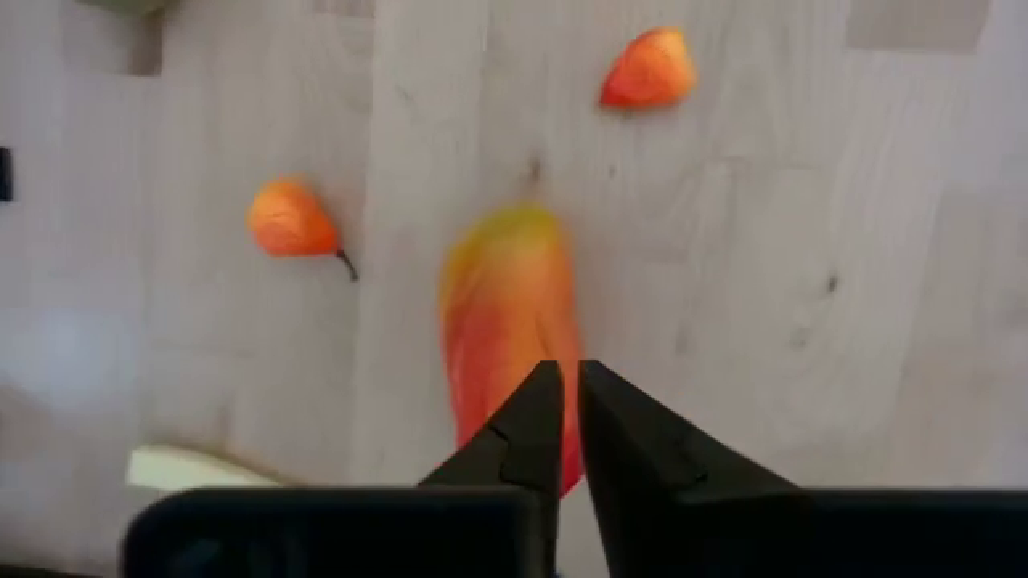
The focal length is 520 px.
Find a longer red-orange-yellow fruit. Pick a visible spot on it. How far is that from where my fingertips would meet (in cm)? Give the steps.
Where the fingertips would meet: pixel (565, 381), depth ≈ 10.9 cm
Longer red-orange-yellow fruit: pixel (508, 278), depth ≈ 18.1 cm
Ahead = object depth - fingertip depth = 18.1 - 10.9 = 7.2 cm
Right of the fingertips ≈ -1.3 cm
Down from the fingertips ≈ -2.3 cm
Straight-line distance = √(ahead² + right² + down²) = √(7.2² + (-1.3)² + (-2.3)²) = 7.7 cm
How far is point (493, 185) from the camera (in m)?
0.22
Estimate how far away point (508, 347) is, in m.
0.18
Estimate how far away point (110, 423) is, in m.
0.26
